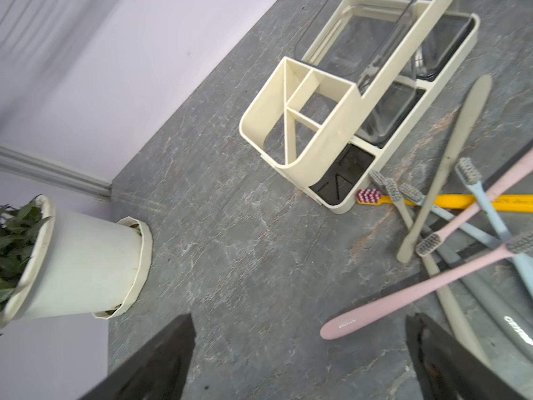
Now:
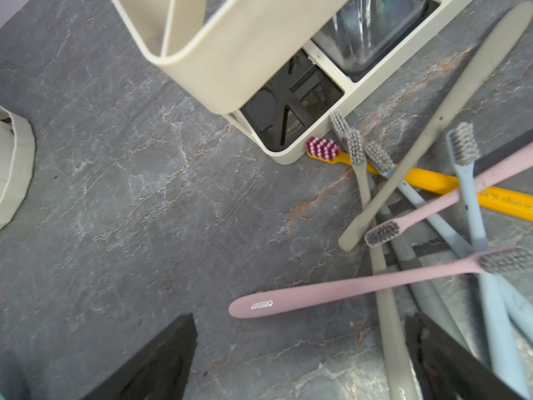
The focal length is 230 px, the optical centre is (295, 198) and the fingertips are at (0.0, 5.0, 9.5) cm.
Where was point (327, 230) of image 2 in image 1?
[385, 254]
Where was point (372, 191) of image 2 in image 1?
[413, 218]
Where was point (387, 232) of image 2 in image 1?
[431, 241]
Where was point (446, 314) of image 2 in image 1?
[500, 298]
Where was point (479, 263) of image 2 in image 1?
[507, 249]
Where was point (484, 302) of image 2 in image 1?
[525, 282]
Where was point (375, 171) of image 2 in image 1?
[411, 203]
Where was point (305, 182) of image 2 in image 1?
[360, 223]
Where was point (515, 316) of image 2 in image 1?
out of view
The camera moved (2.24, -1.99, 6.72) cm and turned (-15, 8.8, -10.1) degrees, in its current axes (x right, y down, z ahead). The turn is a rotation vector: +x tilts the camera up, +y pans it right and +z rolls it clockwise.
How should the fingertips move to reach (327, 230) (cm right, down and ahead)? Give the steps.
Same point in image 1: (385, 254)
Lens distortion: small, but non-square pixels can throw off triangulation
Depth by eye: about 16.5 cm
Right of the camera: about 2.2 cm
Down from the camera: about 2.1 cm
From the fingertips = (right, down, depth) - fingertips = (2.2, 2.1, 16.5) - (0.0, 5.0, 9.5) = (2.2, -2.9, 7.0) cm
Would the fingertips close on that exact spot? no
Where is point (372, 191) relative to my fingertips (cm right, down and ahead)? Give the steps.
Same point in image 1: (413, 218)
Lens distortion: small, but non-square pixels can throw off triangulation
Depth by eye: about 15.2 cm
Right of the camera = (x - centre x) * depth / focal length = (372 - 295) * 15.2 / 230 = 5.1 cm
Down from the camera = (y - centre y) * depth / focal length = (191 - 198) * 15.2 / 230 = -0.5 cm
From the fingertips = (right, down, depth) - fingertips = (5.1, -0.5, 15.2) - (0.0, 5.0, 9.5) = (5.1, -5.5, 5.7) cm
Would the fingertips close on that exact spot? no
